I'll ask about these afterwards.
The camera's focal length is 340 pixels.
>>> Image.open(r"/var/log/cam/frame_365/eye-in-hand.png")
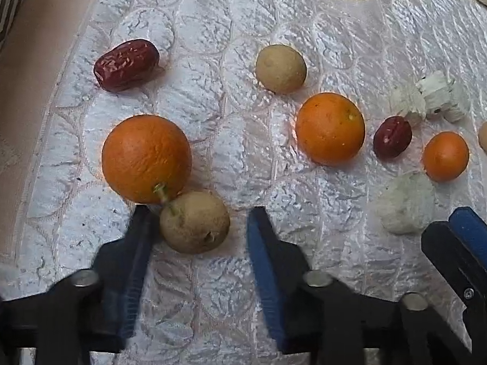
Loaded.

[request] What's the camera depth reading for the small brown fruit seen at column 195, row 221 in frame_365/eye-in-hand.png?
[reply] About 4.4in
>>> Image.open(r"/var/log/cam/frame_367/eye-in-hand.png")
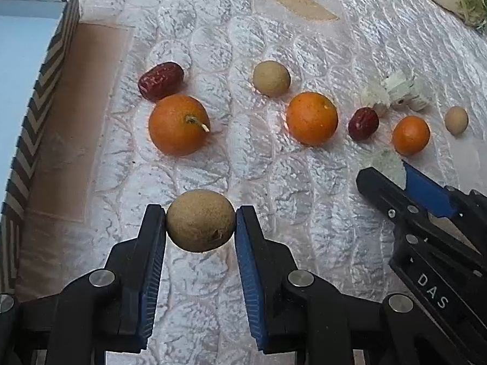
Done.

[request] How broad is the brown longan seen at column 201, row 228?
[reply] About 1.0in
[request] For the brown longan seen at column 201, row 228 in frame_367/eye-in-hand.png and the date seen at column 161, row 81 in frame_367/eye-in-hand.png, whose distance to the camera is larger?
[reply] The date
